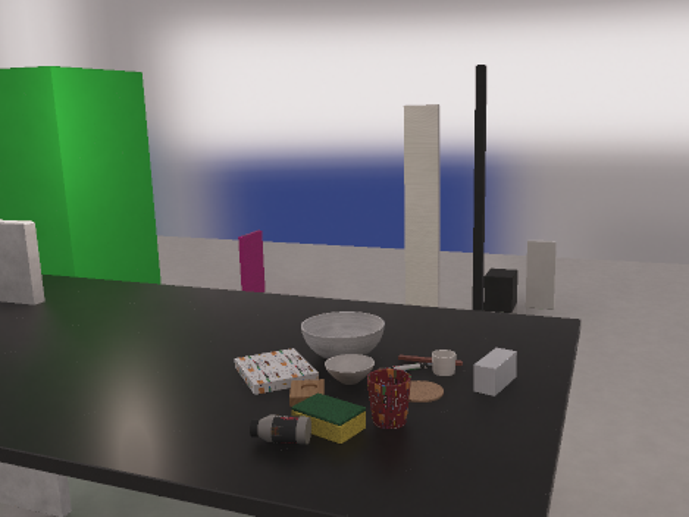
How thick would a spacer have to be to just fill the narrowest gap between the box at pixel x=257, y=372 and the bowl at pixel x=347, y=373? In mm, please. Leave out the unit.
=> 19
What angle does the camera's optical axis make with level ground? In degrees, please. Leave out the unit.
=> 13
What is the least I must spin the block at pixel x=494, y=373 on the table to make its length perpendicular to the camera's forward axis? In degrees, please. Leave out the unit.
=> 54
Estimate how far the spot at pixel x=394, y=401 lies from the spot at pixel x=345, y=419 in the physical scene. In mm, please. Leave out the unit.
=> 88
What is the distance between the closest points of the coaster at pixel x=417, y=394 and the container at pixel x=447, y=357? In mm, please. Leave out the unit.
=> 45
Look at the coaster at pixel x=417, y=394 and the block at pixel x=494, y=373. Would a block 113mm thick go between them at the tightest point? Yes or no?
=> no
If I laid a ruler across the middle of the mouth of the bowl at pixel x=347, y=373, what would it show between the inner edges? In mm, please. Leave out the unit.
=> 95
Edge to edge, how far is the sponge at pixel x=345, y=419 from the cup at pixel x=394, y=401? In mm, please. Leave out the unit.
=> 14
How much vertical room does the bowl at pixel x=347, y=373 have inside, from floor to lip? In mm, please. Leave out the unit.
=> 37
